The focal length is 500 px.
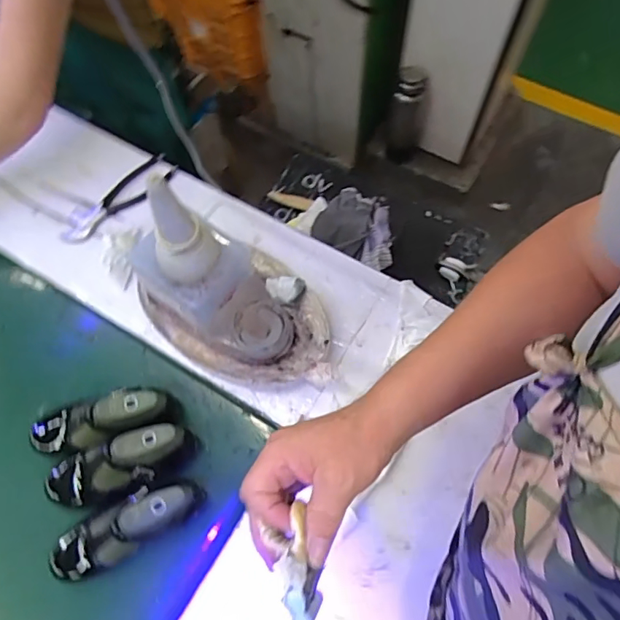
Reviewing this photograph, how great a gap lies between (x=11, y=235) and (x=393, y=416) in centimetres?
65.2

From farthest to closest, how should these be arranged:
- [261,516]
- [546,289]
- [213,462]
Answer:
1. [213,462]
2. [546,289]
3. [261,516]

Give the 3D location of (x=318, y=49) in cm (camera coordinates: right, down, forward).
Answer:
(2.2, -69.1, 134.6)

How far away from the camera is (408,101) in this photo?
4.474 feet

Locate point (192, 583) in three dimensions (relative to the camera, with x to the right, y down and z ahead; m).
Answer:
(-0.140, 0.326, 0.591)

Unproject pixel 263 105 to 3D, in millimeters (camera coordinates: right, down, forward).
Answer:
(-149, -654, 1616)

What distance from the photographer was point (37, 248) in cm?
73.2

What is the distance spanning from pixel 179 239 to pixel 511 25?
1.124 m

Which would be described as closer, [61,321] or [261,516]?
[261,516]

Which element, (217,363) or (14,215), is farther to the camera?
(14,215)

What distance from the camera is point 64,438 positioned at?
2.162ft

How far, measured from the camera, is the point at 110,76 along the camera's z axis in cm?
88.8

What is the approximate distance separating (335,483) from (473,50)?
1.260m

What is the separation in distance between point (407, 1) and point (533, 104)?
0.739 metres

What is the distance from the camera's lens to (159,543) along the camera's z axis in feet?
1.975

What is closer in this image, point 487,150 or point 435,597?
point 435,597

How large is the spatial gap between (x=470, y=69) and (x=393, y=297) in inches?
36.22

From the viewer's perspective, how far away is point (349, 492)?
34.8 centimetres

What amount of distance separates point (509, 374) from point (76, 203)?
67.9 centimetres

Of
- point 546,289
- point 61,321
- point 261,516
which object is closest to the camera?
point 261,516

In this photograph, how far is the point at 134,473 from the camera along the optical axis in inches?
24.14

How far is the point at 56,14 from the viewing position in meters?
0.719

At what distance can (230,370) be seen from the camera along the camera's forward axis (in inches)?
25.53
